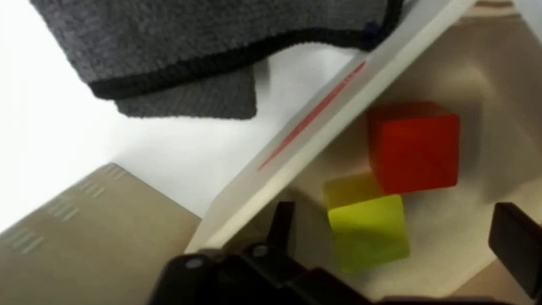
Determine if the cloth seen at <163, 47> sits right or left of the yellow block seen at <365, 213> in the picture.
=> Left
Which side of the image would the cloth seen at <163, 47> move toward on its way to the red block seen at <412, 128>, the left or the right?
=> Right
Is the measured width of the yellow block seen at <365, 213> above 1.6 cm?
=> Yep
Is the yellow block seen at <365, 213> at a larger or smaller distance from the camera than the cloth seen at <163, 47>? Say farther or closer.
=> Farther
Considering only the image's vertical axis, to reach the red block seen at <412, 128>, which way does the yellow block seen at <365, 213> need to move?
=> Up
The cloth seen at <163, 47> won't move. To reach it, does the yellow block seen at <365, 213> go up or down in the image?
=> Up
